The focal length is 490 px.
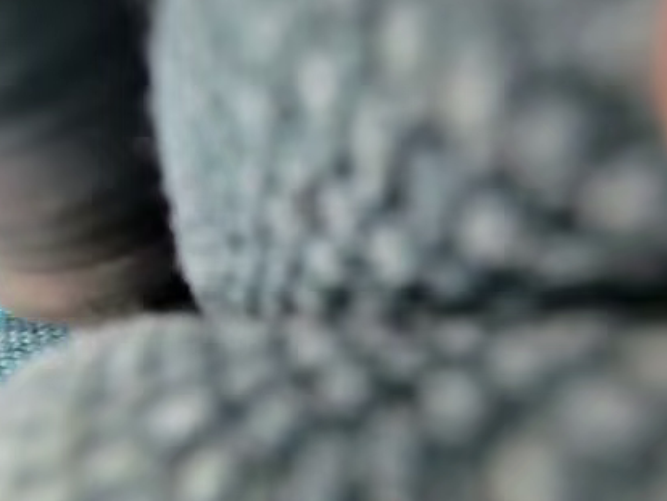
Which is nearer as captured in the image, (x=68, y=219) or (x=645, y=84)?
(x=645, y=84)

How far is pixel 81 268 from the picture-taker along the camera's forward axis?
71mm

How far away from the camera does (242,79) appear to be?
0.042m

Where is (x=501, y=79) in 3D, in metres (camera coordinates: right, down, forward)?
(0.012, -0.012, 0.037)

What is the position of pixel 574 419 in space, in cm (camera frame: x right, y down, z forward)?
(2.5, 1.8, 5.3)

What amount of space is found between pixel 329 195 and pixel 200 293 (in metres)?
0.025

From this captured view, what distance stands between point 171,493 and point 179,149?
0.107ft

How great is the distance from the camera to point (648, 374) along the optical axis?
53 millimetres

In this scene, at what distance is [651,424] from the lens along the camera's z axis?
51 millimetres

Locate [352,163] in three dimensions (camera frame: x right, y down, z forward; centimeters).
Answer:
(0.2, -0.9, 5.3)

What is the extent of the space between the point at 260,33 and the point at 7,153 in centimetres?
3.2

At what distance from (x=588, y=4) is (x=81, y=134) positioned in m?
0.052

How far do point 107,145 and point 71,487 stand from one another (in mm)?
40

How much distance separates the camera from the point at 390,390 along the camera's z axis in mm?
45

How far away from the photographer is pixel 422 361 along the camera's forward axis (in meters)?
0.063

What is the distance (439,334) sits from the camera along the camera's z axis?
63mm

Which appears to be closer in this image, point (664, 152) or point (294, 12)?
point (664, 152)

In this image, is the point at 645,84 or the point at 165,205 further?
the point at 165,205

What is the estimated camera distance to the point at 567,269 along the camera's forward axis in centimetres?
5.4

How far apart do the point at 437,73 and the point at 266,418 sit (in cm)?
3.3

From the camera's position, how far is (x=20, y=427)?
4.7 centimetres
